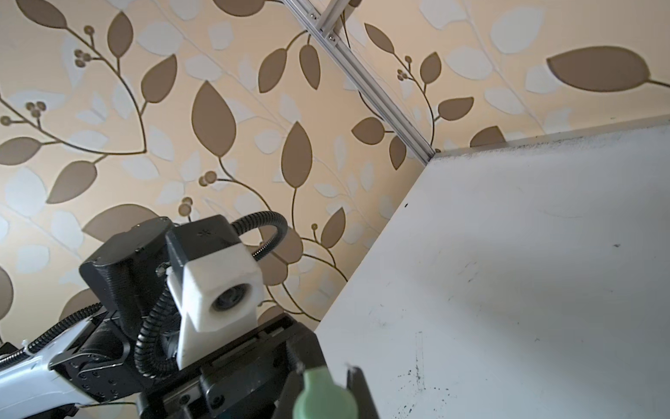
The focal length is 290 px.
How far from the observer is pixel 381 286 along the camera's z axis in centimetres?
61.6

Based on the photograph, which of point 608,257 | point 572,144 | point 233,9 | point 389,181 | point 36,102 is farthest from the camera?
point 389,181

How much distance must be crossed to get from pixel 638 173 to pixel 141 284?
55.0 cm

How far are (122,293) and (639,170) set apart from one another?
1.862ft

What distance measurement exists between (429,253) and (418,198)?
19.1 cm

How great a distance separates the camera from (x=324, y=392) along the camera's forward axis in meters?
0.068

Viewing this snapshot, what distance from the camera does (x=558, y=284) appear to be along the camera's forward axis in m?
0.362

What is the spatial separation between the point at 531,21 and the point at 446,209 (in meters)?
0.315

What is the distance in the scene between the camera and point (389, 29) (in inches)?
24.10

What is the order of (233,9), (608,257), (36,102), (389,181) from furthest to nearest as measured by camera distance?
(389,181) → (233,9) → (36,102) → (608,257)

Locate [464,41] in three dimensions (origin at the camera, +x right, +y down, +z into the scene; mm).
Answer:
(223, -272, 525)

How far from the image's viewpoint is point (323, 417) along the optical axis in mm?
63

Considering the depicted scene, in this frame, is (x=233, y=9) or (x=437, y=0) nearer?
(x=437, y=0)

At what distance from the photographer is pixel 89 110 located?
22.97 inches

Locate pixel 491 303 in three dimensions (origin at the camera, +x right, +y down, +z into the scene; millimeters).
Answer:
(218, 123, 411)

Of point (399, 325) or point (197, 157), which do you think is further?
point (197, 157)

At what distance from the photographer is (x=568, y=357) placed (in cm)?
30.8

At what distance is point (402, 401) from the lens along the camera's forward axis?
416 mm

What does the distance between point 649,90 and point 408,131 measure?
469mm

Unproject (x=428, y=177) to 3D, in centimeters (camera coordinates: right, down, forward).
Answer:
(23.7, -7.5, 75.2)

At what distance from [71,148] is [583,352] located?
2.876 feet

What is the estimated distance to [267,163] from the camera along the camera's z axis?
72.0cm
